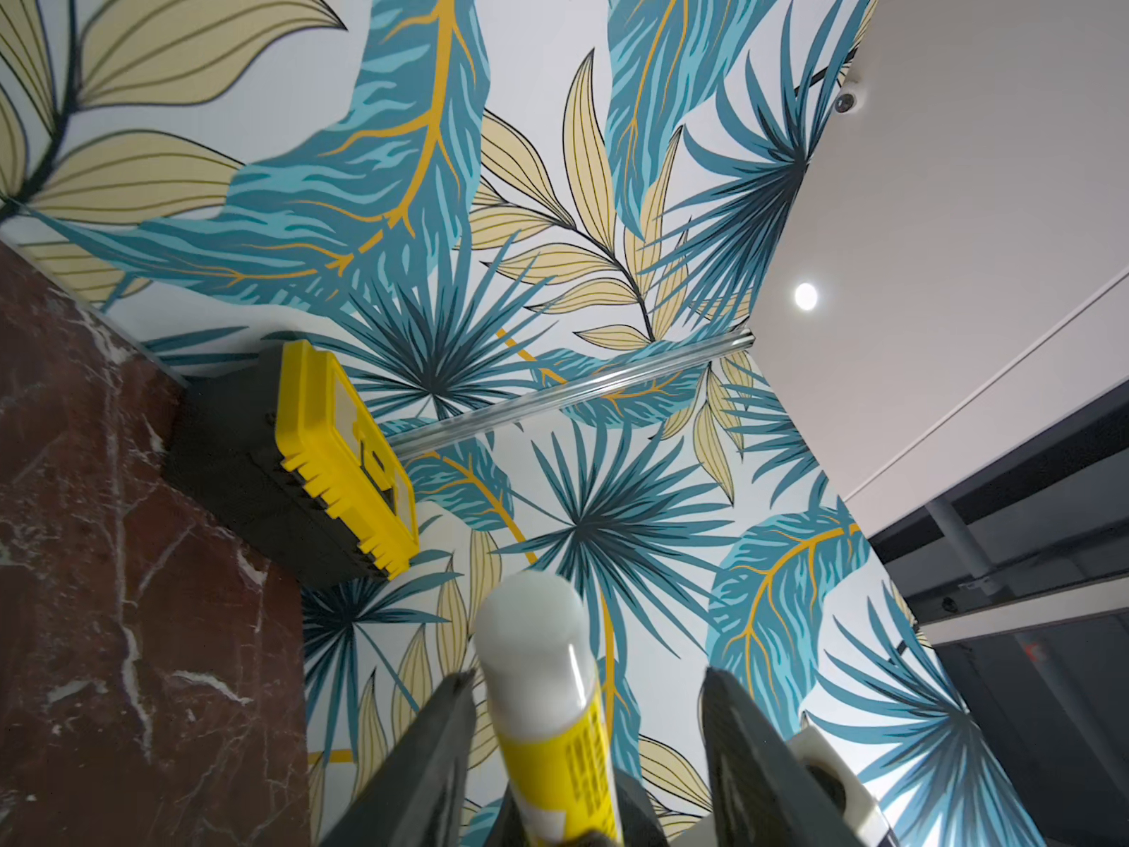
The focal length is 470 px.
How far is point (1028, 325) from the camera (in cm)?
154.9
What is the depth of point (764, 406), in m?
0.985
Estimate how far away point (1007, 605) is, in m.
1.916
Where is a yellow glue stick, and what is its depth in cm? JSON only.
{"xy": [534, 654], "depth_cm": 8.7}
